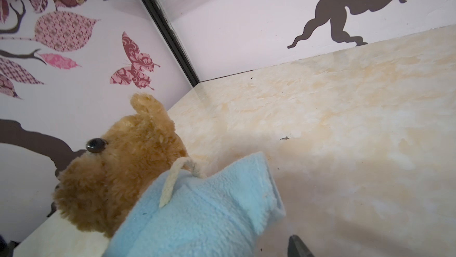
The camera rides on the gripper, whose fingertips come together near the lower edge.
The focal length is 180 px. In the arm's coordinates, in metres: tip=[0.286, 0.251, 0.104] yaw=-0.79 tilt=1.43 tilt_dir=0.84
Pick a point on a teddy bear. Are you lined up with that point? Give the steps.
Teddy bear: at (106, 178)
Where the gripper would land if lowered vertically: (240, 245)
Gap right in the image ≈ -0.107 m
Gap up in the image ≈ 0.060 m
Image right, in the arm's axes = (cos(yaw), sin(yaw)) = (cos(-0.79), sin(-0.79)) = (0.704, -0.710)
Image up, in the arm's axes = (-sin(yaw), cos(yaw)) = (0.710, 0.704)
Move = gap right × image right + gap up × image up = -0.107 × (0.704, -0.710) + 0.060 × (0.710, 0.704) = (-0.033, 0.118) m
Goal = tip + move = (0.286, 0.251) + (-0.033, 0.118) = (0.253, 0.369) m
Length of the move = √((-0.033)² + 0.118²) = 0.123 m
Lined up (within 0.02 m)? 0.123 ≥ 0.02, so no
